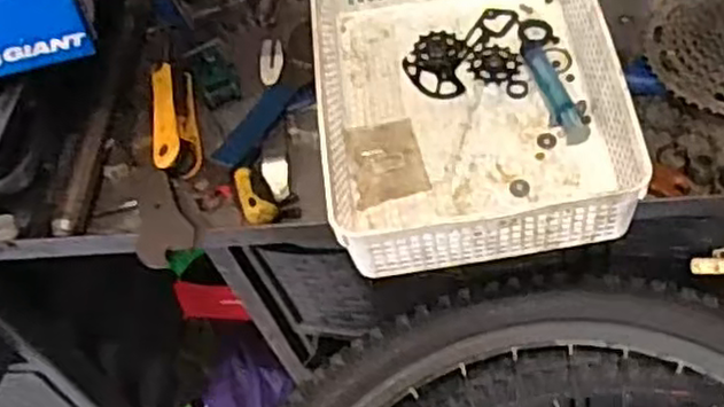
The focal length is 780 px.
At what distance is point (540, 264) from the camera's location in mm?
768

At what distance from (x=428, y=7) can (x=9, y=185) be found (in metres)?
0.420

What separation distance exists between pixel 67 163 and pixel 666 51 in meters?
0.570

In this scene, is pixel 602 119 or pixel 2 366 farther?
pixel 2 366

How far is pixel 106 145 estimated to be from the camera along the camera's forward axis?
784 mm

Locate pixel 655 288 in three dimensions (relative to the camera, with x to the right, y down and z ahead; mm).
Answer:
(290, 84, 735)

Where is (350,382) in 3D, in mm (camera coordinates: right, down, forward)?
(-8, 174, 768)

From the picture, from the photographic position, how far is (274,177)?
2.432 ft

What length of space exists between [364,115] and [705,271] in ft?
1.186

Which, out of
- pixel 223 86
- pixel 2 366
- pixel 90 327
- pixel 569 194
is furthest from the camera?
pixel 90 327

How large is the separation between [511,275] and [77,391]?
624 millimetres

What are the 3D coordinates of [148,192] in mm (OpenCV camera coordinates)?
(-183, -9, 732)

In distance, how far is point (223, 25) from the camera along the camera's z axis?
2.811 feet

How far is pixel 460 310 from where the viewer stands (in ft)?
2.545

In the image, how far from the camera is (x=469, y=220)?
1.901 feet

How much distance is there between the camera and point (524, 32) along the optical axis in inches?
29.68

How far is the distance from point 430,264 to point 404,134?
0.147m

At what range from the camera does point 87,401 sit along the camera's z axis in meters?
1.103

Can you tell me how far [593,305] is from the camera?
0.750 m

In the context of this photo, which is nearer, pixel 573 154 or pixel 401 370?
pixel 573 154

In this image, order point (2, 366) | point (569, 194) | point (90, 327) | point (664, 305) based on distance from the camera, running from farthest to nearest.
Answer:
point (90, 327)
point (2, 366)
point (664, 305)
point (569, 194)

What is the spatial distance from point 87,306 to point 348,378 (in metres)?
0.425

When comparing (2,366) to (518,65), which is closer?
(518,65)
